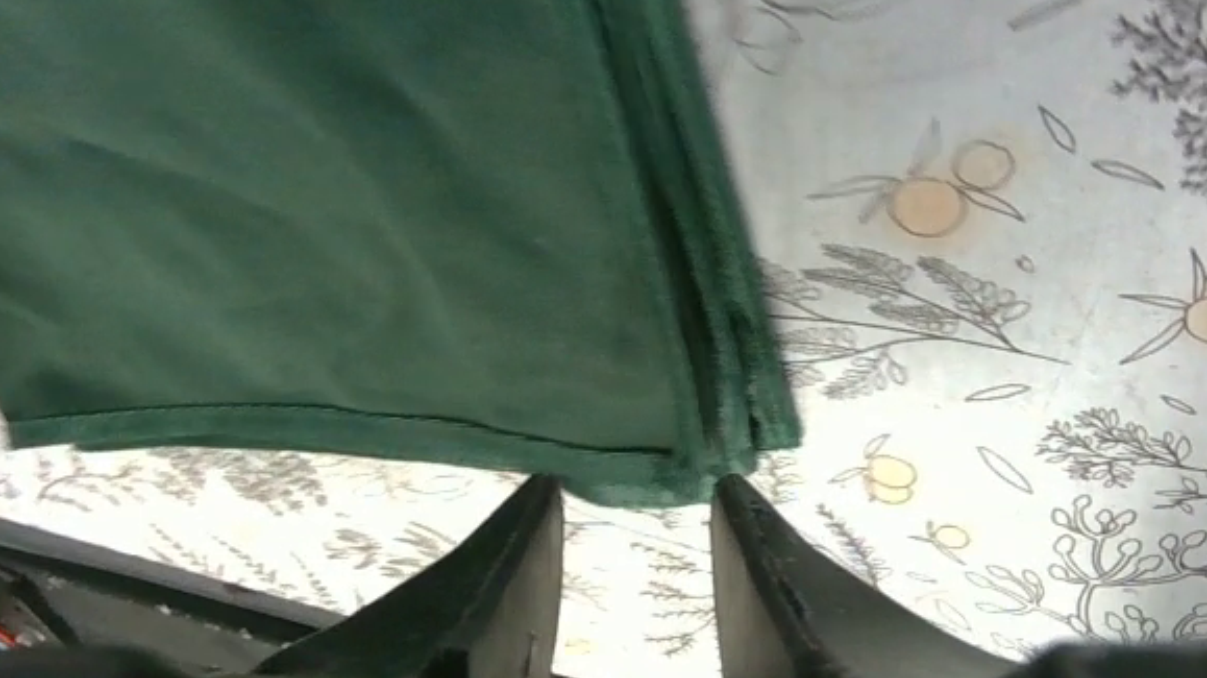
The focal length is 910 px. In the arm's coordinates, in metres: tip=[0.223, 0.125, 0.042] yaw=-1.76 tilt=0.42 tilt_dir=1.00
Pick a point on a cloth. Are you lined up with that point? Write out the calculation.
Cloth: pixel (253, 136)
Going straight down, the gripper lands at: (705, 365)
Gap right in the image ~ -0.097 m
Gap up in the image ~ 0.031 m
Image right, in the arm's axes = (cos(yaw), sin(yaw)) = (cos(-1.76), sin(-1.76)) = (-0.188, -0.982)
Image up, in the arm's axes = (-sin(yaw), cos(yaw)) = (0.982, -0.188)
Move = gap right * image right + gap up * image up = -0.097 * (-0.188, -0.982) + 0.031 * (0.982, -0.188) = (0.049, 0.089) m
Target = tip + move = (0.223, 0.125) + (0.049, 0.089) = (0.272, 0.214) m
Distance to move = sqrt(0.049**2 + 0.089**2) = 0.102 m
Lined up (within 0.02 m)? 0.102 >= 0.02, so no
